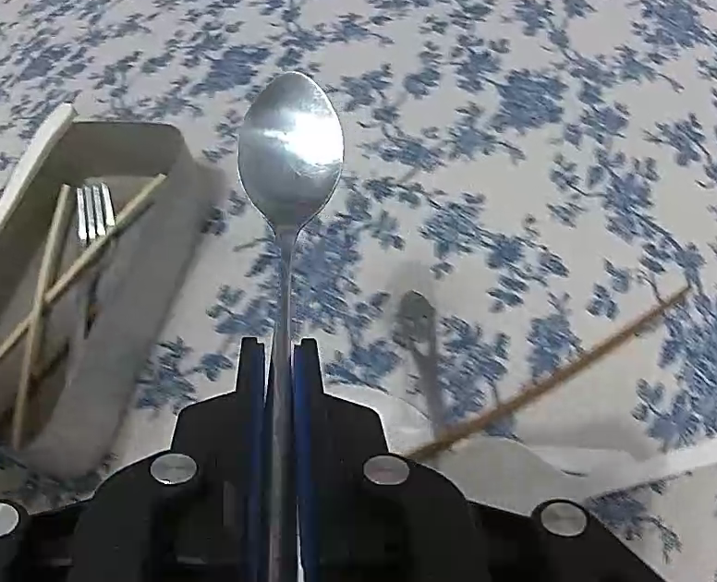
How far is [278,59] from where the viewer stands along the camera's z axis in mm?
419

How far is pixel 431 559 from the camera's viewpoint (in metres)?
0.07

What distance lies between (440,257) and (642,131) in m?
0.17

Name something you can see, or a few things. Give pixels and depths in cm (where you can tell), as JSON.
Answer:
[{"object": "steel spoon", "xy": [287, 187], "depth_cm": 15.0}, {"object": "tray", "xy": [179, 159]}]

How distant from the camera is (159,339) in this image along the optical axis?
0.997 feet

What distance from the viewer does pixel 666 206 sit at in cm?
30.8

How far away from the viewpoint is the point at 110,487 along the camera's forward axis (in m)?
0.07

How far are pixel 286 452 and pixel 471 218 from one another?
248 millimetres

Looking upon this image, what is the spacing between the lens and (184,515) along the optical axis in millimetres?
76

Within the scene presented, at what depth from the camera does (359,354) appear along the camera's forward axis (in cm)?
28.8

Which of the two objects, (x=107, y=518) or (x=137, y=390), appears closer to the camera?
(x=107, y=518)

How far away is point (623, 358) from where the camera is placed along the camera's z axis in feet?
0.88

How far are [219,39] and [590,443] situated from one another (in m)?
0.42

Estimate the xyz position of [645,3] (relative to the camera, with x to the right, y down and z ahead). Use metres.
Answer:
(0.266, -0.241, 0.413)

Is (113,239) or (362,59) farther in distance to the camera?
(362,59)

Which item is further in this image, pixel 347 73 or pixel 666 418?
pixel 347 73

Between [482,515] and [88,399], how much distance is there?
22.1cm

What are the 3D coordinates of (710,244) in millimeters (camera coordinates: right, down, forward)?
(211, -20, 292)
